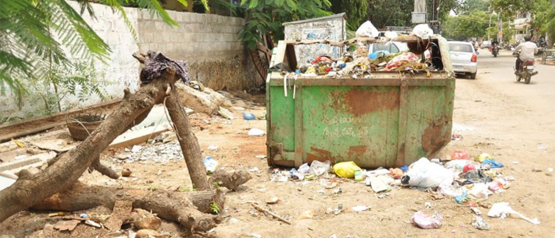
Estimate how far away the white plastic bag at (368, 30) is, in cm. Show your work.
Endpoints: (355, 32), (379, 32)
True span ~ 35.3 cm
Span in pixels = 379 - 355 = 24 px
Focal length ~ 500 px
Distance from the camera = focal length * true span / span in pixels = 500 * 35.3 / 24 = 735.4 cm
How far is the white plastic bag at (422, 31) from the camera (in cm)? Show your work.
Endpoints: (411, 32), (433, 32)
True span ~ 24.8 cm
Span in pixels = 433 - 411 = 22 px
Distance from the camera = focal length * true span / span in pixels = 500 * 24.8 / 22 = 563.6 cm
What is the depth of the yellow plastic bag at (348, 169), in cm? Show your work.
Endpoints: (332, 170), (361, 168)
True span ~ 28.5 cm
Span in pixels = sqrt((361 - 332)**2 + (170 - 168)**2) = 29 px
Distance from the camera = focal length * true span / span in pixels = 500 * 28.5 / 29 = 491.4 cm
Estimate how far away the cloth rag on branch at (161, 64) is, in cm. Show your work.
Endpoints: (139, 77), (189, 77)
True span ~ 37.6 cm
Span in pixels = 189 - 139 = 50 px
Distance from the camera = focal length * true span / span in pixels = 500 * 37.6 / 50 = 376.0 cm
